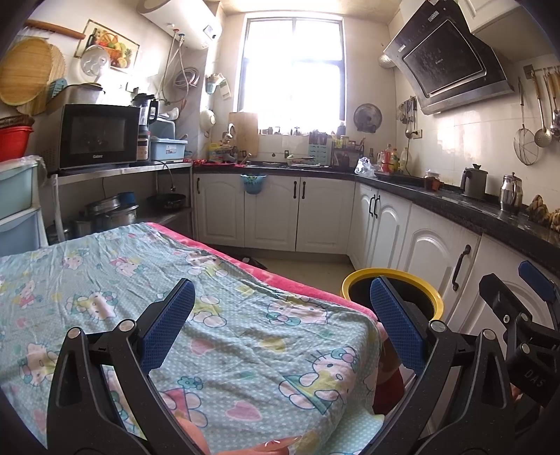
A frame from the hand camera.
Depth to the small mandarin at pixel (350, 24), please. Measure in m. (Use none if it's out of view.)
none
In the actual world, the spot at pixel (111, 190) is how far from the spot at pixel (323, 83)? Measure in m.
About 2.17 m apart.
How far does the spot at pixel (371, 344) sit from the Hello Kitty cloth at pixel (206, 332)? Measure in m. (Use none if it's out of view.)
Estimated: 0.25 m.
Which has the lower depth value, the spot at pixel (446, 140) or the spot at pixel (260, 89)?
the spot at pixel (446, 140)
